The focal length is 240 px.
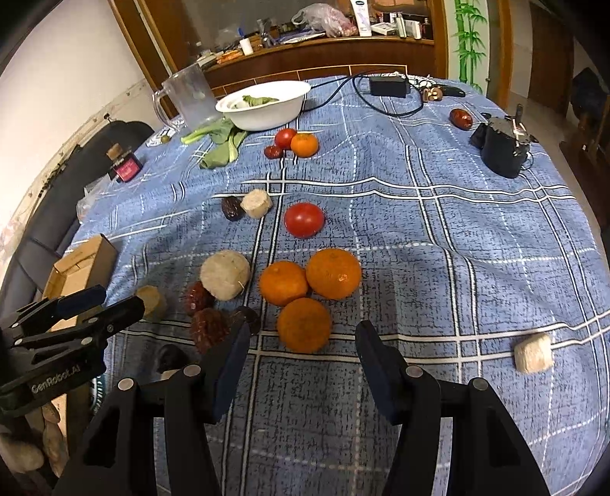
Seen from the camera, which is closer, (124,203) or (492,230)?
(492,230)

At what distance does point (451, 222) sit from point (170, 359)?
25.4 centimetres

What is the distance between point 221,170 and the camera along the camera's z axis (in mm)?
277

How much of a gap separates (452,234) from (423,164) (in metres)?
0.096

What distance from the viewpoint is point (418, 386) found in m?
0.061

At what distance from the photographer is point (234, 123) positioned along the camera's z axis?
1.076ft

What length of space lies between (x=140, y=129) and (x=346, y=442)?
158.0cm

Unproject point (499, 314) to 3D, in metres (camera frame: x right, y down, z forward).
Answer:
(0.137, 0.044, 0.119)

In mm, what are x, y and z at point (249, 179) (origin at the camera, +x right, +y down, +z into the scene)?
(-65, -82, 267)

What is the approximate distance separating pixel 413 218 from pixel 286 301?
128mm

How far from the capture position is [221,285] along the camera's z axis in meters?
0.162

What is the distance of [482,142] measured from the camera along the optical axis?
0.211 meters

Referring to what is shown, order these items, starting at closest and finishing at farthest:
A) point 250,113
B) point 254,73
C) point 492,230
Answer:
point 492,230
point 250,113
point 254,73

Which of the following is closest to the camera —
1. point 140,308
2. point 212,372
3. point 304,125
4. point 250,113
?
point 212,372

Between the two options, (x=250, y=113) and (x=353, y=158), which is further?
(x=250, y=113)

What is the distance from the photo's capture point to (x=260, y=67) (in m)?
0.736

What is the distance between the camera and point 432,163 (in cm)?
22.5

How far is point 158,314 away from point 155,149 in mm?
478

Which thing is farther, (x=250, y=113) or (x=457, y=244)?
(x=250, y=113)

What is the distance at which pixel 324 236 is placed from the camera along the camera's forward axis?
0.649ft

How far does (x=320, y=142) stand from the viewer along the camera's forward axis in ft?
0.903

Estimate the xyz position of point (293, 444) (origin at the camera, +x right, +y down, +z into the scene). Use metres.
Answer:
(-0.007, 0.121, 0.109)

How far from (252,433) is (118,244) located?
0.320 meters
